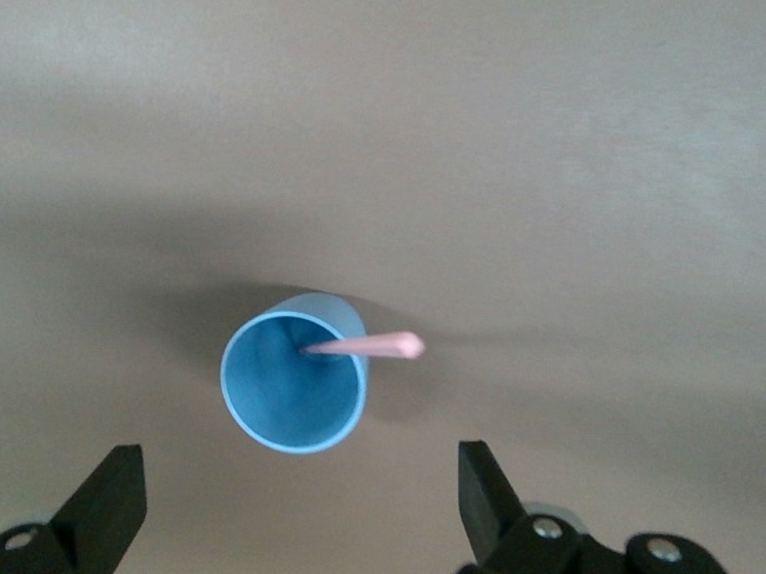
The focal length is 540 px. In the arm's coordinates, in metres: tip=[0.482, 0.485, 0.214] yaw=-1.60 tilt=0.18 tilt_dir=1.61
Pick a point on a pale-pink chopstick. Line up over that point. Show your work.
Pale-pink chopstick: pixel (366, 347)
Where the gripper would land: (359, 337)
Offset right in the picture ~ 0.004 m
Offset up in the picture ~ -0.005 m
Picture right, in the arm's axes = (cos(yaw), sin(yaw)) = (cos(-1.60), sin(-1.60)) = (-0.029, -1.000)
Picture up, in the arm's axes = (-sin(yaw), cos(yaw)) = (1.000, -0.029)
Move = offset right * picture right + offset up * picture up = 0.004 * (-0.029, -1.000) + (-0.005) * (1.000, -0.029) = (-0.005, -0.004) m
Goal = tip + move = (0.482, 0.485) + (-0.005, -0.004) = (0.477, 0.481) m
Distance to move = sqrt((-0.005)**2 + (-0.004)**2) = 0.006 m
Lined up before the move (within 0.02 m)? 0.006 < 0.02, so yes
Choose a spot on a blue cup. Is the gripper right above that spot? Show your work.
Blue cup: pixel (291, 385)
Where the gripper would land: (359, 337)
Offset right in the picture ~ -0.053 m
Offset up in the picture ~ -0.050 m
Picture right, in the arm's axes = (cos(yaw), sin(yaw)) = (cos(-1.60), sin(-1.60)) = (-0.029, -1.000)
Picture up, in the arm's axes = (-sin(yaw), cos(yaw)) = (1.000, -0.029)
Move = offset right * picture right + offset up * picture up = -0.053 * (-0.029, -1.000) + (-0.050) * (1.000, -0.029) = (-0.048, 0.054) m
Goal = tip + move = (0.482, 0.485) + (-0.048, 0.054) = (0.434, 0.539) m
Distance to move = sqrt((-0.048)**2 + 0.054**2) = 0.072 m
Lined up (within 0.02 m)? 0.072 >= 0.02, so no
